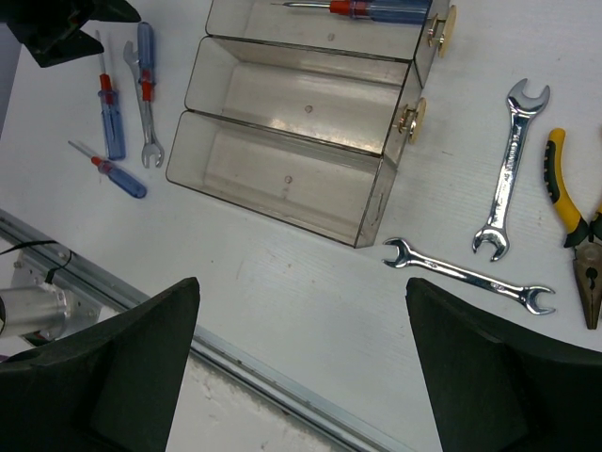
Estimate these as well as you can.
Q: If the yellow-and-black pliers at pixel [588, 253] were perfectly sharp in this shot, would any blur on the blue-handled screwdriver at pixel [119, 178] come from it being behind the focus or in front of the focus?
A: behind the focus
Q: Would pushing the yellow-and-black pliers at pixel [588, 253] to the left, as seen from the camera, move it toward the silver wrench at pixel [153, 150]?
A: yes
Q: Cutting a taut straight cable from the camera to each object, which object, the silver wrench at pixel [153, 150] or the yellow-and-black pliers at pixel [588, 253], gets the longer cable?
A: the silver wrench
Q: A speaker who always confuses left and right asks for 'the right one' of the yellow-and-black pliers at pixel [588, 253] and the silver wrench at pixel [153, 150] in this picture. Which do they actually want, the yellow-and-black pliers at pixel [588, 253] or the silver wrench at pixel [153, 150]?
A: the silver wrench
